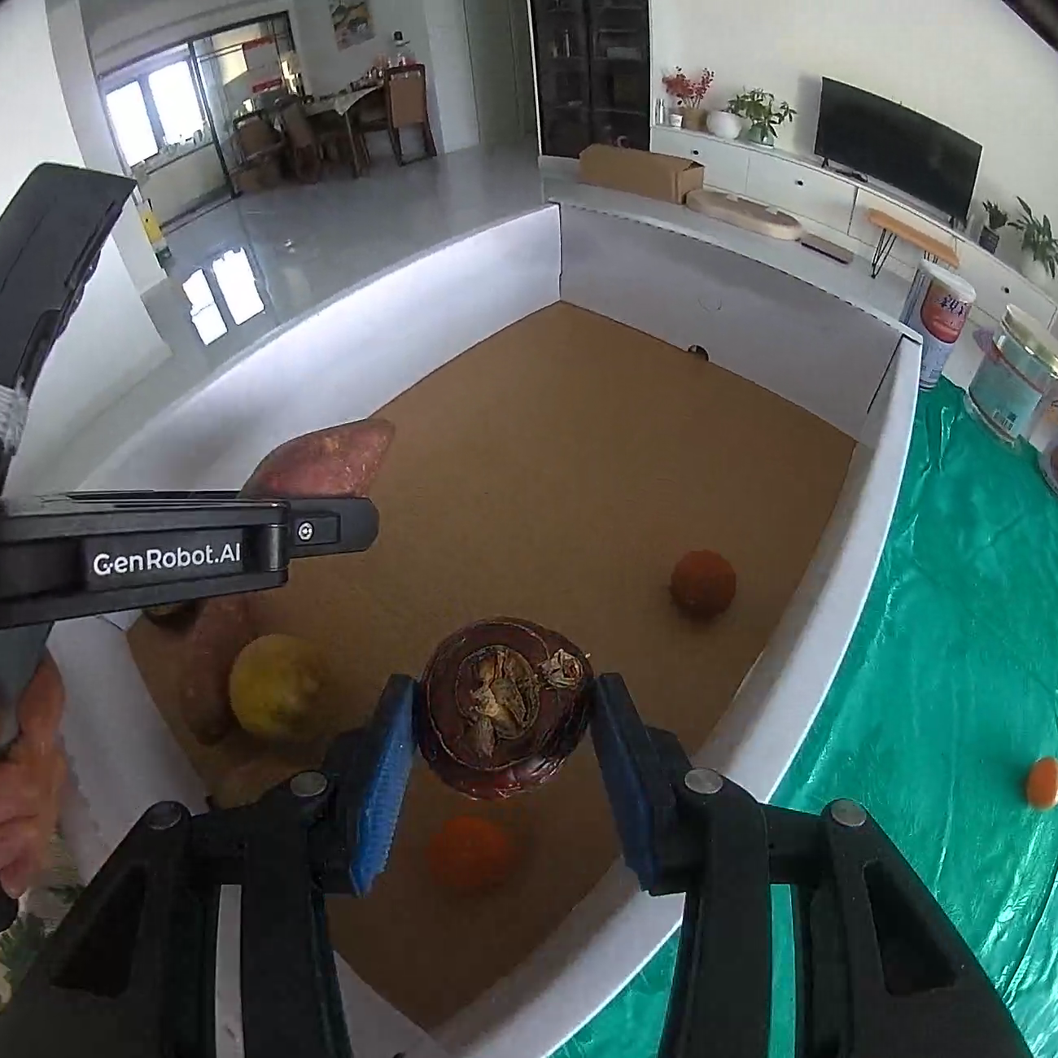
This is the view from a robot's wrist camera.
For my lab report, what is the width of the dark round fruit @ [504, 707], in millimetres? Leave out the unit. 38
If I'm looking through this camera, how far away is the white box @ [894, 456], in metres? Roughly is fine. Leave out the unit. 0.16
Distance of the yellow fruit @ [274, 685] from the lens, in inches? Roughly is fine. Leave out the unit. 7
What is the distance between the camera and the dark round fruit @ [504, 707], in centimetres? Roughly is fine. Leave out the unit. 10
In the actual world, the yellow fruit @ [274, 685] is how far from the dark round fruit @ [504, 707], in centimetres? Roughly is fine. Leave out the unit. 12
